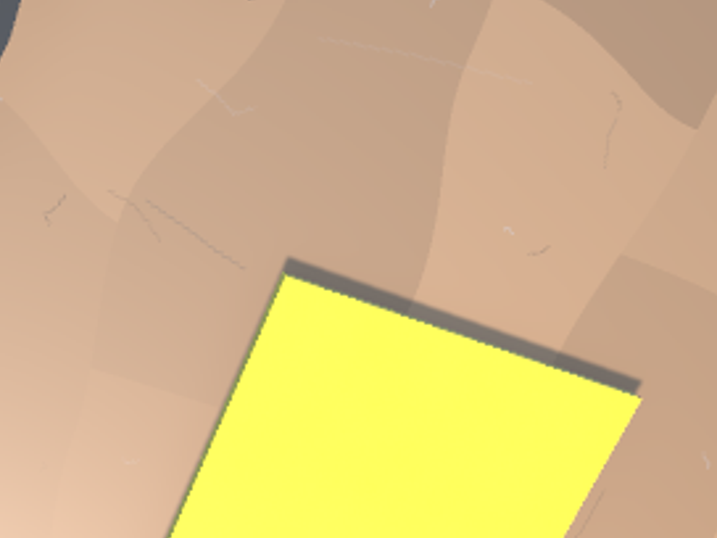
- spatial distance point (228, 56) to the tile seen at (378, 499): 4.1 inches
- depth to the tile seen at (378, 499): 10.3 inches
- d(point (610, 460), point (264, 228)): 4.1 inches
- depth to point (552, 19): 9.6 inches
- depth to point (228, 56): 8.8 inches
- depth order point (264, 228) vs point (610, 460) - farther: point (610, 460)
